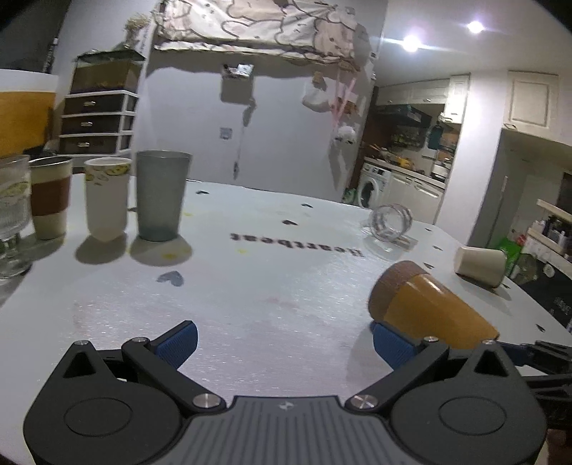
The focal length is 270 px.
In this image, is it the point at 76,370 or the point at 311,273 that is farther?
the point at 311,273

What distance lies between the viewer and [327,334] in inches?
9.15

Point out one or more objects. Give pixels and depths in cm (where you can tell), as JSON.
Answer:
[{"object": "clear glass", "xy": [391, 222]}, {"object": "grey tumbler", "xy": [161, 195], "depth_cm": 29.3}, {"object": "white cup", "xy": [106, 199], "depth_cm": 25.8}, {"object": "beige cup", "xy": [481, 265], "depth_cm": 41.6}, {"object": "ribbed glass", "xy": [13, 215]}, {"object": "brown-banded cup", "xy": [50, 197]}]

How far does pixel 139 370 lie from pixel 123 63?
1238 mm

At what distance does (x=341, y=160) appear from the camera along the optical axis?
4.176 feet

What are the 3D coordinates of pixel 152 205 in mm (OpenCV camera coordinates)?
(-164, -68, 294)

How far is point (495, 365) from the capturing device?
67mm

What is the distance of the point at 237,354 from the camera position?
0.620 ft

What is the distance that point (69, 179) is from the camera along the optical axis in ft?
0.83

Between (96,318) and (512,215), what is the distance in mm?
2439

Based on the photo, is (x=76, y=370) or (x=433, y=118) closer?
(x=76, y=370)

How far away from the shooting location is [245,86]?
3.373ft

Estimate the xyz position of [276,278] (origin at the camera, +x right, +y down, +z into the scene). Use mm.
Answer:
(-10, 19, 302)

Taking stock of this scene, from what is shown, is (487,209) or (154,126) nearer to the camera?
(154,126)

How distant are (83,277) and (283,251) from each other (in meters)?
0.26

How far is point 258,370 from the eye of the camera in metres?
0.18

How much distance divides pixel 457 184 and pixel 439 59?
1090 millimetres

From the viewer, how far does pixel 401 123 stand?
2.89 metres
